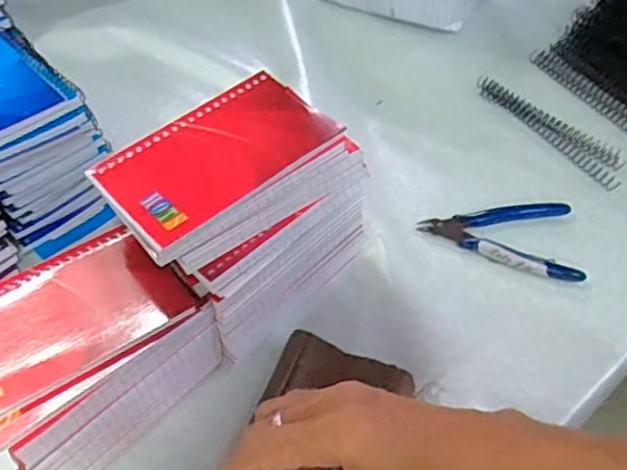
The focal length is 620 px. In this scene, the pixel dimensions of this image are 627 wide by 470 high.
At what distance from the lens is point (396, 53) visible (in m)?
0.66

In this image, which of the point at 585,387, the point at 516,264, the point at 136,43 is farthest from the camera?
the point at 136,43

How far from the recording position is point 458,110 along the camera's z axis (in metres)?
0.60

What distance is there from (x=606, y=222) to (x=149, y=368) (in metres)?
0.37

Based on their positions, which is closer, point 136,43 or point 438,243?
point 438,243

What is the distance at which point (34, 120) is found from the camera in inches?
17.66

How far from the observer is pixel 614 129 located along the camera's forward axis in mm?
566

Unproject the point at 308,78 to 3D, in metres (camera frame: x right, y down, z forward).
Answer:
(-0.005, -0.160, 0.636)

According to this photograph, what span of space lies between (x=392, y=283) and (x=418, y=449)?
215 millimetres

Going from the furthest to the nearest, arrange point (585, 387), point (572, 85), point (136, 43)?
point (136, 43) → point (572, 85) → point (585, 387)

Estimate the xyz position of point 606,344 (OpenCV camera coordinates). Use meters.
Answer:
(0.205, 0.076, 0.436)

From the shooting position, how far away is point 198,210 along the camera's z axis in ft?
1.11

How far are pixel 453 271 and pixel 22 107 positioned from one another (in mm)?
339

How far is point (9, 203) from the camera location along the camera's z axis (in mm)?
470

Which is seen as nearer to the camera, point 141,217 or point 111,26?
point 141,217

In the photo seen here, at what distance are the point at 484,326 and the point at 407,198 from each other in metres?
0.13

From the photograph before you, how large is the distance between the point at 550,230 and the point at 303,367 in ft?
0.77

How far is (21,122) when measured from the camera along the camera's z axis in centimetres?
44.3

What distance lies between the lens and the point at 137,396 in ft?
1.25

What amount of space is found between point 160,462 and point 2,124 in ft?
0.84

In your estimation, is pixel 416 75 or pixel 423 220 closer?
pixel 423 220

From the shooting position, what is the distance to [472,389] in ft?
1.37

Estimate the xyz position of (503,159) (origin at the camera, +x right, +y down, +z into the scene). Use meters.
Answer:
(0.169, -0.067, 0.555)
